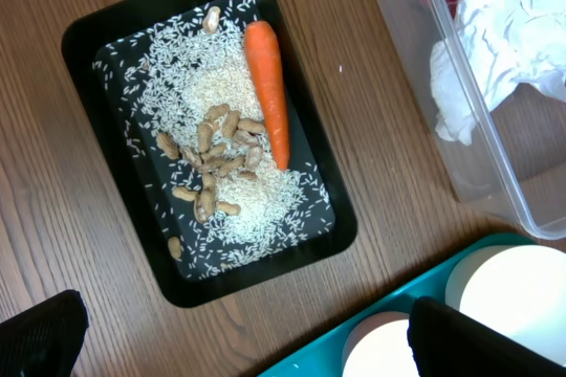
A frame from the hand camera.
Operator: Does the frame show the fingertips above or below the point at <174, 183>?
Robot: Below.
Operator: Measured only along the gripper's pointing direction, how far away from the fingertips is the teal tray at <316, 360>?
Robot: 16.5 cm.
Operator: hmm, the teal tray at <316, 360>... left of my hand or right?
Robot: Right.
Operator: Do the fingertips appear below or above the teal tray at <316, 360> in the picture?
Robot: Above.
